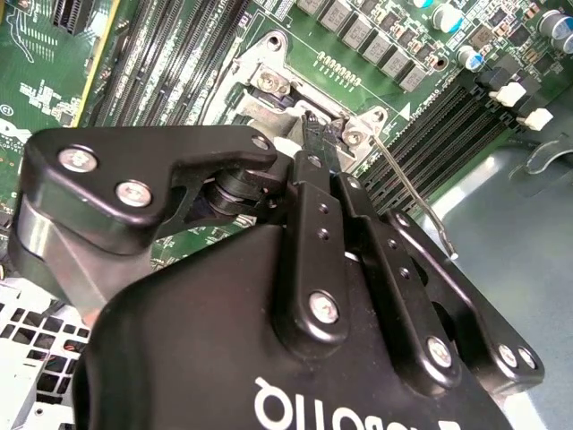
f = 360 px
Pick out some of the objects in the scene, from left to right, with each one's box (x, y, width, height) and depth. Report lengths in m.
green motherboard: [0, 0, 573, 267]; 0.141 m
white perforated metal panel: [0, 279, 90, 151]; 0.242 m
black memory slot: [94, 2, 59, 124]; 0.141 m
black memory slot: [109, 0, 62, 126]; 0.129 m
black memory slot: [117, 0, 67, 125]; 0.154 m
black memory slot: [133, 1, 74, 124]; 0.136 m
black memory slot: [141, 0, 78, 125]; 0.131 m
black memory slot: [167, 0, 81, 125]; 0.139 m
cylindrical capacitor: [432, 4, 31, 29]; 0.129 m
cylindrical capacitor: [457, 46, 26, 26]; 0.139 m
white plastic connector: [489, 82, 37, 26]; 0.137 m
white plastic connector: [517, 108, 36, 23]; 0.145 m
cylindrical capacitor: [538, 10, 35, 30]; 0.132 m

